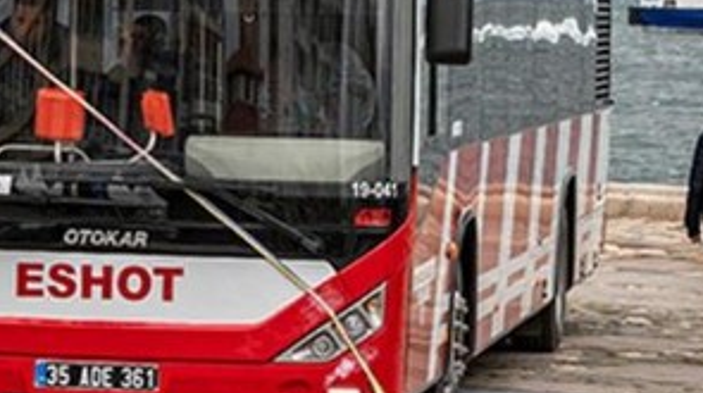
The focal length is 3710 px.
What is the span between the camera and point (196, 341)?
14386 mm

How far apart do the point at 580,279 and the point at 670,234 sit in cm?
946

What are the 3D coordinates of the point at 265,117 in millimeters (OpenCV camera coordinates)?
(-332, -305, 14414)

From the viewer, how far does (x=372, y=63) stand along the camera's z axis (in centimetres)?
1451

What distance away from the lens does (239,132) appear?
47.3ft

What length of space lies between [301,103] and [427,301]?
1.29 m

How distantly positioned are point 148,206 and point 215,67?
23.4 inches

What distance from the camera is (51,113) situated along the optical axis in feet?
47.2

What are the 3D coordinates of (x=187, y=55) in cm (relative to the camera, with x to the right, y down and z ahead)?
(-64, -54, 1441)

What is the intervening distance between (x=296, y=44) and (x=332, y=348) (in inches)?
46.9

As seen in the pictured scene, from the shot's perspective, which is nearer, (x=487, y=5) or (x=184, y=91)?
(x=184, y=91)

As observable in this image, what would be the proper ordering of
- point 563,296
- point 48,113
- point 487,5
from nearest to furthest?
point 48,113
point 487,5
point 563,296

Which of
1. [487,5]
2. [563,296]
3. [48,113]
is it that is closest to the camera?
[48,113]

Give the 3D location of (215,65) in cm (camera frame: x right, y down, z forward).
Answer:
(-53, -51, 1441)

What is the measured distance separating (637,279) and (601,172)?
3.95m

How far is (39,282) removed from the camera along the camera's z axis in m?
14.5

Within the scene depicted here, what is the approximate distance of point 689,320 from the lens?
23494 mm

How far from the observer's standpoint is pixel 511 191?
18440 millimetres

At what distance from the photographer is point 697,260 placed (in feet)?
93.9

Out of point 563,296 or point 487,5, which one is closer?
point 487,5

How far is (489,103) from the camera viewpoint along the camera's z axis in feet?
57.1

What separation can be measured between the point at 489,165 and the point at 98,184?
3.46m
